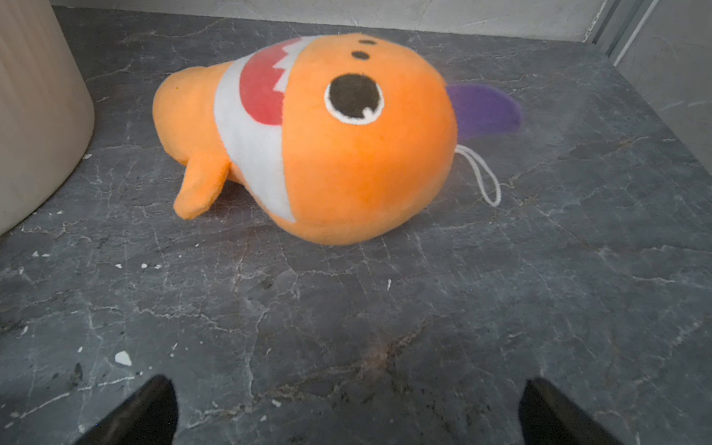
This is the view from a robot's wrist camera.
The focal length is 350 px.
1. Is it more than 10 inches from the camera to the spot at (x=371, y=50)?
No.
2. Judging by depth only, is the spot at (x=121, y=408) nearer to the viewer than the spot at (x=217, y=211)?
Yes.
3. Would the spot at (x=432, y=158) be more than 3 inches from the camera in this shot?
Yes.
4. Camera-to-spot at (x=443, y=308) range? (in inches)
7.8 inches or so.
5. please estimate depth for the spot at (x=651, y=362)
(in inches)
I'd say 7.5 inches.
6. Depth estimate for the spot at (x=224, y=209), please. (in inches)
It's 8.8 inches away.
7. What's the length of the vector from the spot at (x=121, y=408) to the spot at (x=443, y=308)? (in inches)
Somewhere around 6.0 inches.
